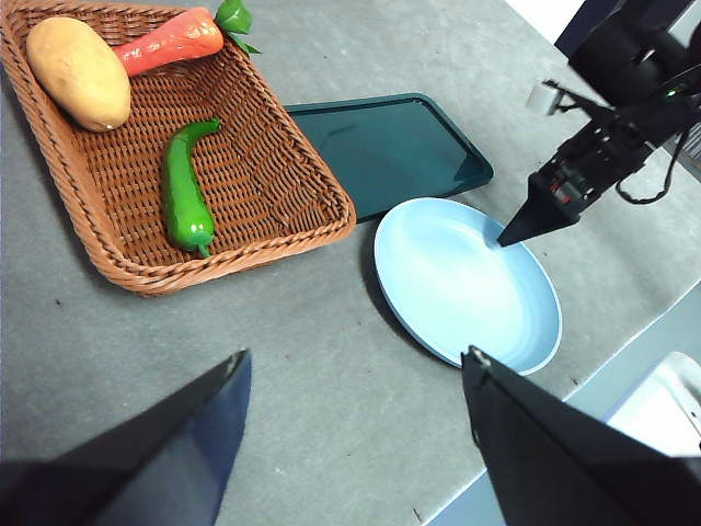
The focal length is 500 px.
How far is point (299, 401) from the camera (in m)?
0.35
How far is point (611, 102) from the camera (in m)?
0.42
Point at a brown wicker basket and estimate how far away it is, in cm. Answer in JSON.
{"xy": [285, 141], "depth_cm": 42.7}
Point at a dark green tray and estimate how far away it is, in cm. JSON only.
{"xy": [390, 149], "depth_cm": 56.7}
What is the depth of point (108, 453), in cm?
8.0
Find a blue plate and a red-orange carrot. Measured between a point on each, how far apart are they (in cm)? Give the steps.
Blue plate: at (464, 285), depth: about 48.7 cm
Red-orange carrot: at (169, 42), depth: about 43.8 cm
Gap in the image plane: about 34.6 cm
Depth gap = 48.7 - 43.8 = 4.9 cm
Straight-line distance = sqrt(gap in the image plane^2 + depth gap^2) = sqrt(34.6^2 + 4.9^2) = 34.9 cm
